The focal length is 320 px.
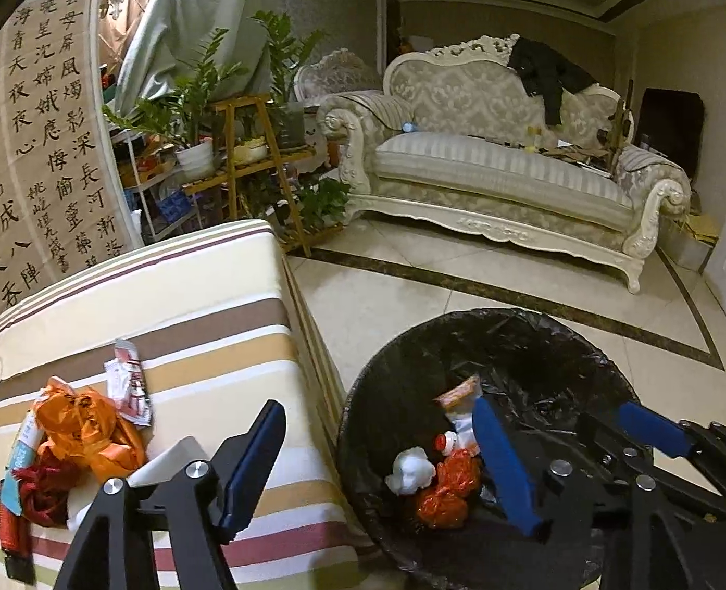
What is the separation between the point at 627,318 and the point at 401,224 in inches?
49.37

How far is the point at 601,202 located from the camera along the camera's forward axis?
1058mm

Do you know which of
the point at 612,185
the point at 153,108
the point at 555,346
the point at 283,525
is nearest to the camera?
the point at 283,525

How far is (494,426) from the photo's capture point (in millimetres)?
92

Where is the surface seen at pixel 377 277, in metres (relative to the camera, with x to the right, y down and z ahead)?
(0.060, -0.072, 1.342)

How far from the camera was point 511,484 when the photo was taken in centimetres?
7.1

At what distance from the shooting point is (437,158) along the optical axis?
131.4 cm

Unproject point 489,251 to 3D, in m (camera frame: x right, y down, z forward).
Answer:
(0.619, -0.224, 1.475)

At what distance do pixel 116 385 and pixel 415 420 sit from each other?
0.851ft

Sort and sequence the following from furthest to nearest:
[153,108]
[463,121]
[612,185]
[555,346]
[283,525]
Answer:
[463,121], [612,185], [153,108], [555,346], [283,525]

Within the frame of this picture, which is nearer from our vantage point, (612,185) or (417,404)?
(417,404)

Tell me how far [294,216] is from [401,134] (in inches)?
27.53

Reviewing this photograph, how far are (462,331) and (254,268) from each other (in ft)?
0.700

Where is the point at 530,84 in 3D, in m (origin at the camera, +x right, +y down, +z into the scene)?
(0.953, -1.275, 1.390)

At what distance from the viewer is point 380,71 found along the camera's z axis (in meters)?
3.679

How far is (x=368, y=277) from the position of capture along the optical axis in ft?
4.408

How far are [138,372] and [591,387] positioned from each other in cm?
39.6

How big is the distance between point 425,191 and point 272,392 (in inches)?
56.80

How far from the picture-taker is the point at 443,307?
1.180 meters

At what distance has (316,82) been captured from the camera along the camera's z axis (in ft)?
8.296

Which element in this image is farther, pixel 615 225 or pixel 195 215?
pixel 195 215

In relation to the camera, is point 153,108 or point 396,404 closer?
point 396,404

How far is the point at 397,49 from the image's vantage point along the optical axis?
12.128ft
